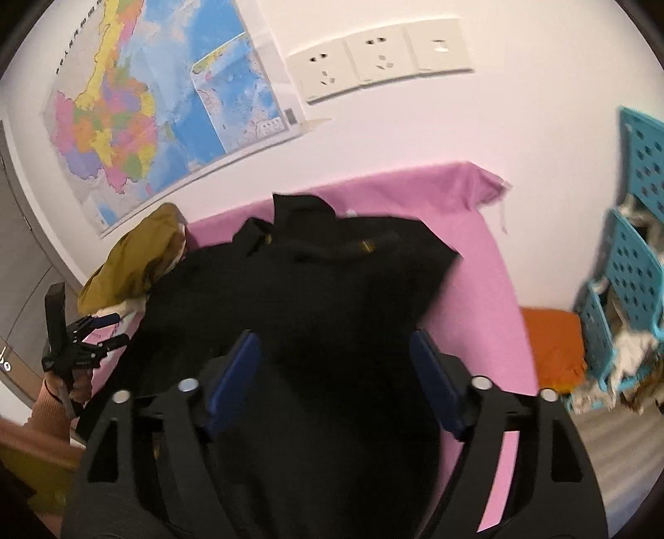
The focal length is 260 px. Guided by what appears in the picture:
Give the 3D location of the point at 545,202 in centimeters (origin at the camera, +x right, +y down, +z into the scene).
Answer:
(35.7, -12.3, 31.1)

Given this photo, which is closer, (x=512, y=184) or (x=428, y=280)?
(x=428, y=280)

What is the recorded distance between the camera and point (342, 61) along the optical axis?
268mm

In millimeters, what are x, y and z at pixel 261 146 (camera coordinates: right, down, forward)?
(-119, -214, 377)

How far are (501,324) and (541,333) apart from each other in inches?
18.67

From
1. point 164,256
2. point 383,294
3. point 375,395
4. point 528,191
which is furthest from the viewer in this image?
point 164,256

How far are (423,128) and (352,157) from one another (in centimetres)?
12.2

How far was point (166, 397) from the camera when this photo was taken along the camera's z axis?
0.061 metres

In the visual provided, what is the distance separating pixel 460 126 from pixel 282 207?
0.292m

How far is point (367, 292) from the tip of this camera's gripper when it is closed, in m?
0.081

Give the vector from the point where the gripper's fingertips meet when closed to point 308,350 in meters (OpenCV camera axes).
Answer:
(-0.020, 0.019, 0.057)

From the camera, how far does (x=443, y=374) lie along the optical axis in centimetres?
7.7

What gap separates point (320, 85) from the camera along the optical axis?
0.298 metres

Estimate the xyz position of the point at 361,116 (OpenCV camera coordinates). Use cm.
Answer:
(4.2, -23.5, 32.8)

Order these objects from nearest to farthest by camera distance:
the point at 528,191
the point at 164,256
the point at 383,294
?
the point at 383,294 → the point at 528,191 → the point at 164,256

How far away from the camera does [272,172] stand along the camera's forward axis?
412 millimetres

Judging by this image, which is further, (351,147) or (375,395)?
(351,147)

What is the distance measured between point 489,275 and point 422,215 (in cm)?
18.2

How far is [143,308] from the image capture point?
39.8 centimetres

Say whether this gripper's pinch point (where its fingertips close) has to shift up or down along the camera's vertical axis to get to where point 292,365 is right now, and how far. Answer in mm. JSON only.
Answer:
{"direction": "down", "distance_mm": 31}

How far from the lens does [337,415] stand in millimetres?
154

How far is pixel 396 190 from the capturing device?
36.8 centimetres

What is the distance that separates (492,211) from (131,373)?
597 mm

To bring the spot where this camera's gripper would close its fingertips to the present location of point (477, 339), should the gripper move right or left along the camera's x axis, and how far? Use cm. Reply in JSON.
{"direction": "right", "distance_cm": 11.1}

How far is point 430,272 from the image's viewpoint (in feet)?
0.708

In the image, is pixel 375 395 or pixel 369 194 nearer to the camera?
pixel 375 395

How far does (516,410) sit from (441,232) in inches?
9.54
